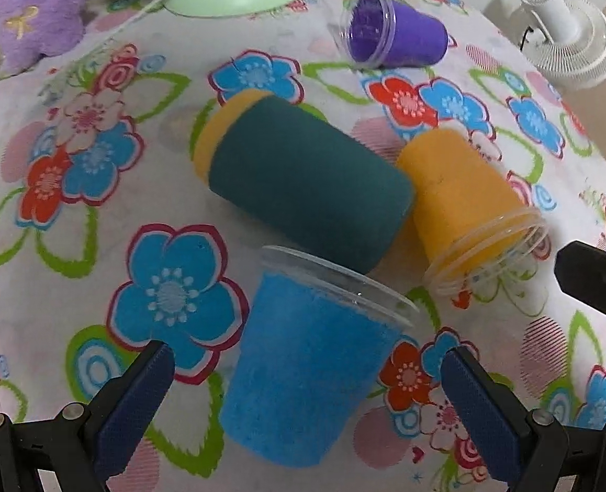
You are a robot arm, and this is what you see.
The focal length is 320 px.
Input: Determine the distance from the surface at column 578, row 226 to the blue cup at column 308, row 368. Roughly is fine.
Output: 0.29 m
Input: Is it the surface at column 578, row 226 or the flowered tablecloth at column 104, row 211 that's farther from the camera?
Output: the surface at column 578, row 226
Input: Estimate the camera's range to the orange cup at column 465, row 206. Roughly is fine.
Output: 0.14 m
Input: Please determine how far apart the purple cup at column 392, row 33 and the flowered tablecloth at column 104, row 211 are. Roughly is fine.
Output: 0.25 m
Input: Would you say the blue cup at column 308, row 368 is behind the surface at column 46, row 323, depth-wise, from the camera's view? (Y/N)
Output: N
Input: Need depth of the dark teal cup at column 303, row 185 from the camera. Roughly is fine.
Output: 0.15 m
